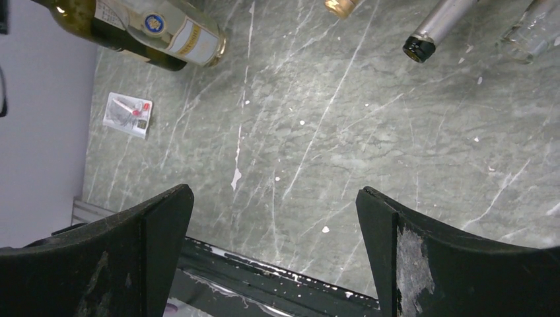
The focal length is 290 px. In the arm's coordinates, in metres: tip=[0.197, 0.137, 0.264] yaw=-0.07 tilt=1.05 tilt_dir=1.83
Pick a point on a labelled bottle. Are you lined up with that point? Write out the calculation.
Labelled bottle: at (166, 23)
Where the gripper would land, going straight down: (379, 187)
Offset right in the picture ≈ -0.262 m
Offset up in the picture ≈ 0.232 m
Picture right, in the arm's axes = (cos(yaw), sin(yaw)) = (cos(-0.07), sin(-0.07)) = (0.998, -0.070)
Picture up, in the arm's axes = (-sin(yaw), cos(yaw)) = (0.070, 0.998)
Move = offset right × picture right + offset up × picture up = -0.262 × (0.998, -0.070) + 0.232 × (0.070, 0.998) = (-0.245, 0.250) m
Target = tip + move = (0.197, 0.137) + (-0.245, 0.250) = (-0.048, 0.387) m
Distance to move = √((-0.245)² + 0.250²) = 0.350 m
Lined up (within 0.02 m)? 0.350 ≥ 0.02, so no
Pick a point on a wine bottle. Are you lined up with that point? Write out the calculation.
Wine bottle: at (88, 19)
Where the gripper would land, going straight down: (379, 187)
Offset right in the picture ≈ -0.366 m
Offset up in the picture ≈ 0.243 m
Picture right, in the arm's axes = (cos(yaw), sin(yaw)) = (cos(-0.07), sin(-0.07)) = (0.998, -0.070)
Picture up, in the arm's axes = (-sin(yaw), cos(yaw)) = (0.070, 0.998)
Move = offset right × picture right + offset up × picture up = -0.366 × (0.998, -0.070) + 0.243 × (0.070, 0.998) = (-0.348, 0.268) m
Target = tip + move = (0.197, 0.137) + (-0.348, 0.268) = (-0.151, 0.405) m
Distance to move = √((-0.348)² + 0.268²) = 0.439 m
Lined up (within 0.02 m)? 0.439 ≥ 0.02, so no
